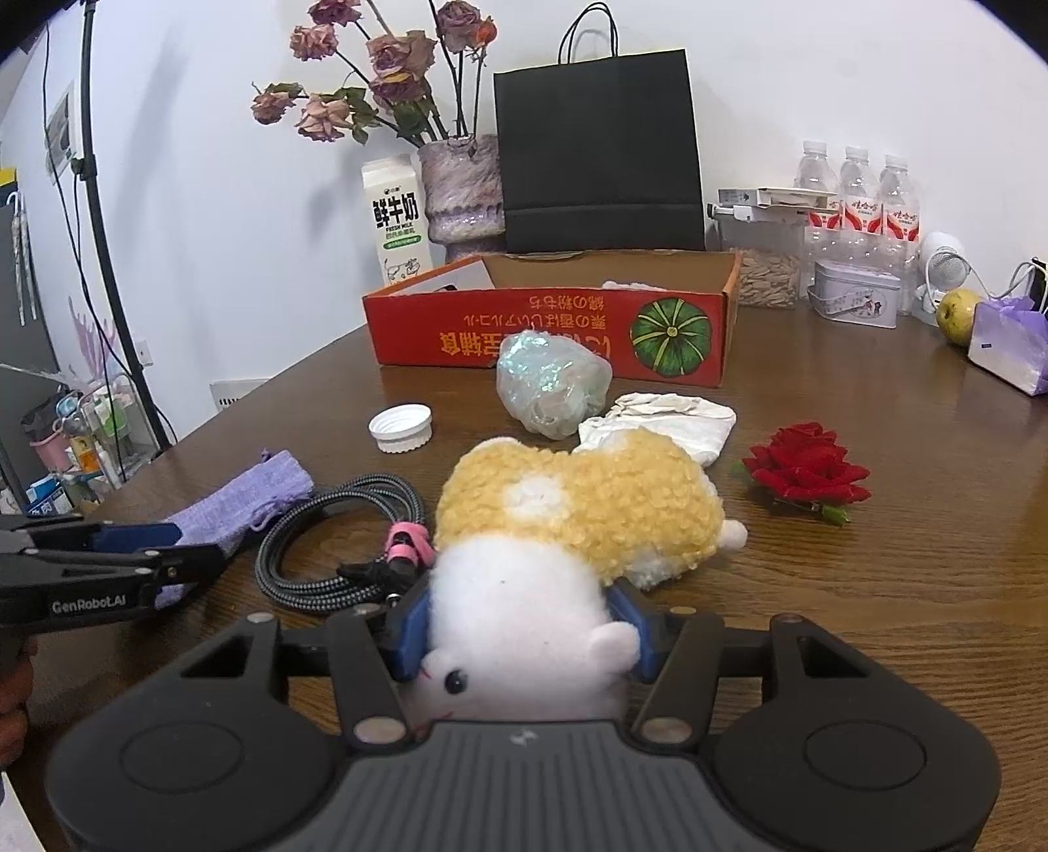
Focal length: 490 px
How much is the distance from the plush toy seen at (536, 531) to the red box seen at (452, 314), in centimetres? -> It comes to 30.0 centimetres.
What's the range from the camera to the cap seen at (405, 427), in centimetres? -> It's roughly 29.2 centimetres from the lens.
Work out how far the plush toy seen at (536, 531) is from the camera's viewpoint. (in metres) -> Looks like 0.133 metres.
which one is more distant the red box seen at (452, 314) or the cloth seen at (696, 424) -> My answer is the red box.
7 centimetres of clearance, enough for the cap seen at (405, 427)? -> Yep.
